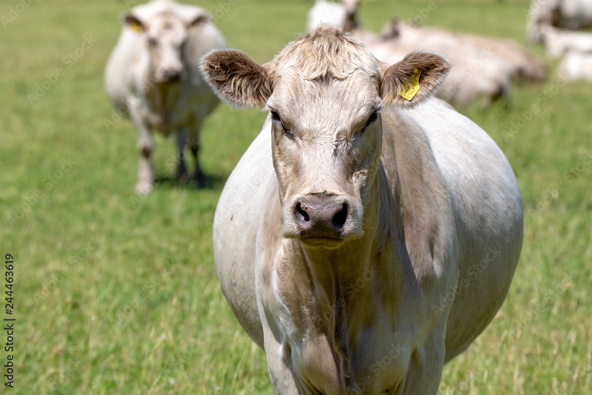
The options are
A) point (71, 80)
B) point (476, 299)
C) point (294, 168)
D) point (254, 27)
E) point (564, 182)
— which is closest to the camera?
point (294, 168)

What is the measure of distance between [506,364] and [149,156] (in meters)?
5.58

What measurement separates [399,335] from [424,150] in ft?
2.78

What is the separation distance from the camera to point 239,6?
30957mm

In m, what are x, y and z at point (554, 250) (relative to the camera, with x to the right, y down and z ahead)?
(2.02, 0.41, 5.40)

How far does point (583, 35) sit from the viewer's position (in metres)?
20.0

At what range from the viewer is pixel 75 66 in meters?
16.5

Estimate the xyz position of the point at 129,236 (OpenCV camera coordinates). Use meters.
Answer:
(-1.51, 0.36, 6.25)

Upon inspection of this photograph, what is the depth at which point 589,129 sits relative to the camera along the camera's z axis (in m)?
9.12

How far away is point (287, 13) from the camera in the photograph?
27.8 metres

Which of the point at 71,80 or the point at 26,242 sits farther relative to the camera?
the point at 71,80

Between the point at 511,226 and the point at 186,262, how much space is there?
9.65 feet

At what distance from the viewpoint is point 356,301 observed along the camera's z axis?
2.52 metres

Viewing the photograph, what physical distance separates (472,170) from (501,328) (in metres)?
1.43

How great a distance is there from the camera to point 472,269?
306 centimetres

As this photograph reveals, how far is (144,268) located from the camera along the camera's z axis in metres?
5.46

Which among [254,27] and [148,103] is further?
[254,27]

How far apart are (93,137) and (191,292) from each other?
5.86m

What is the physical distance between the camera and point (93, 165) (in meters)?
8.65

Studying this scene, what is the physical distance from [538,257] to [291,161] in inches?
136

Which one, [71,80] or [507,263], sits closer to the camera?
[507,263]

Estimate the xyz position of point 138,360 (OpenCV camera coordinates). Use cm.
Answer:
(-92, 95, 405)

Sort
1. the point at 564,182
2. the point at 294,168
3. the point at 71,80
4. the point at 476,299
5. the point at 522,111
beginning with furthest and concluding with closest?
1. the point at 71,80
2. the point at 522,111
3. the point at 564,182
4. the point at 476,299
5. the point at 294,168
